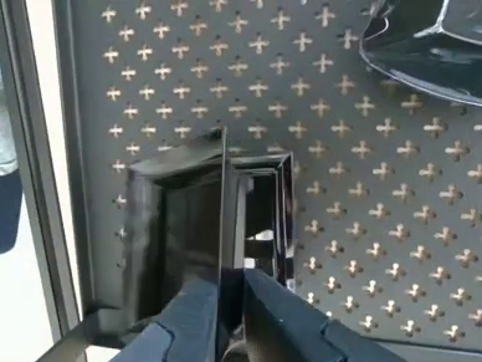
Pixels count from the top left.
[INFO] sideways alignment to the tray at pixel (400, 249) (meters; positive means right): 0.068
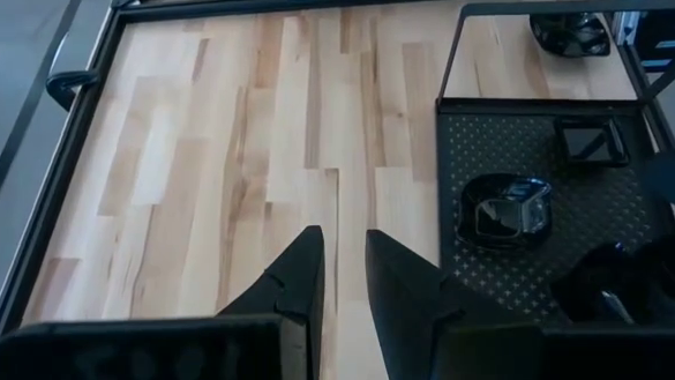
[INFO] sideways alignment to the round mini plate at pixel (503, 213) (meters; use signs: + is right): 0.183
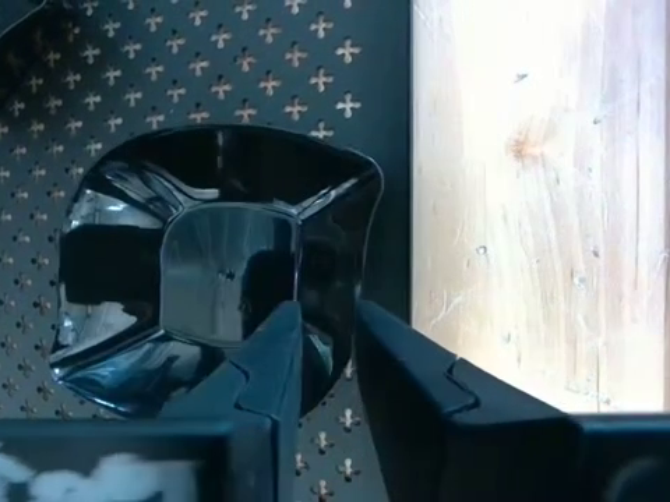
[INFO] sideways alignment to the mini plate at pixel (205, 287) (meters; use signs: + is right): -0.039
